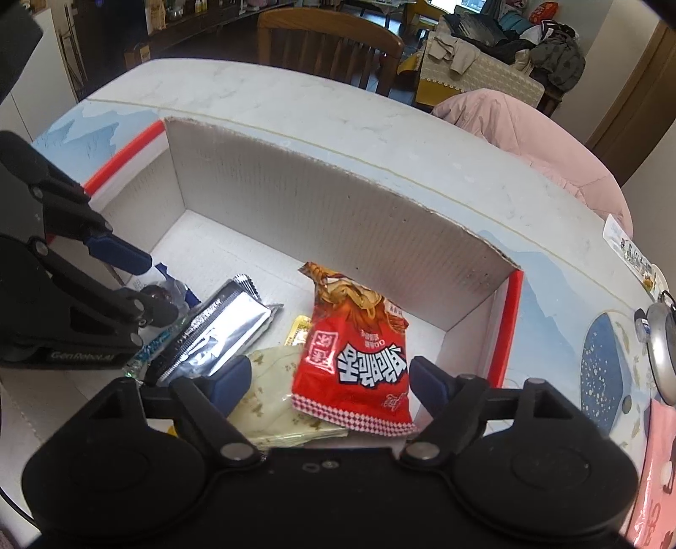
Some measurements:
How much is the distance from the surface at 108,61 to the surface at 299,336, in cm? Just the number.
246.0
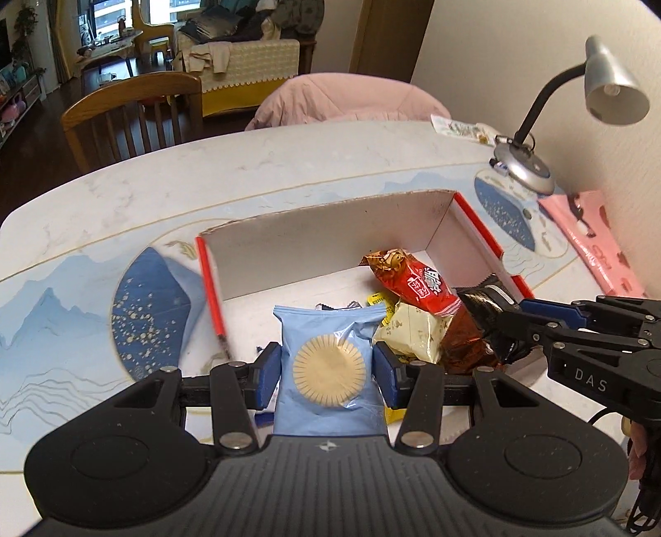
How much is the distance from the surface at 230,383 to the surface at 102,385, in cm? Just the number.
27.2
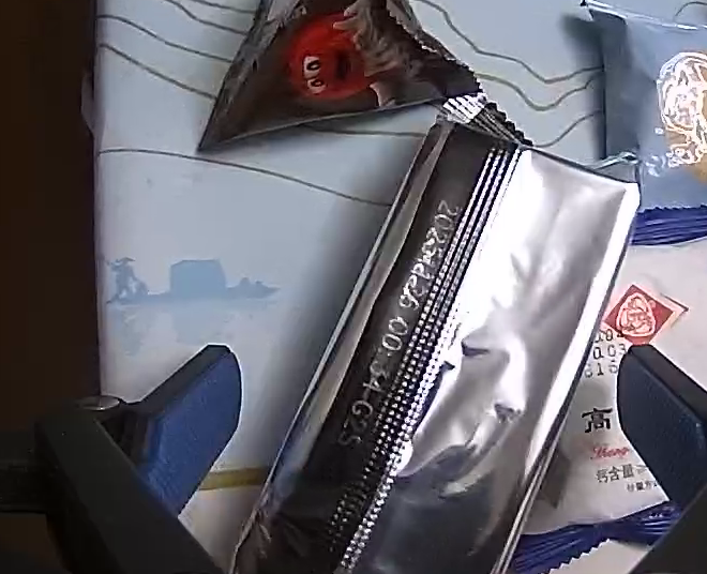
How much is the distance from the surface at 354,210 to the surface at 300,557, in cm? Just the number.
8.0
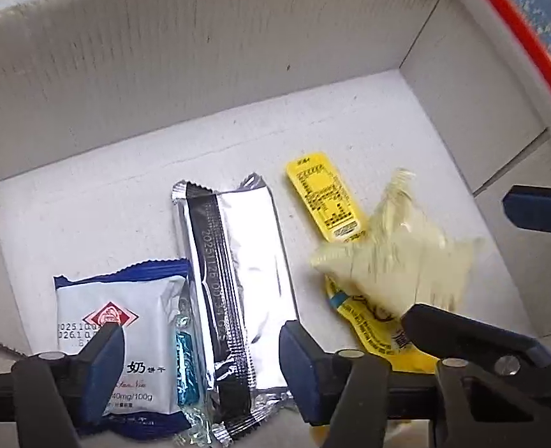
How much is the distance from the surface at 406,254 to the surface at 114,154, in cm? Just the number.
15.7
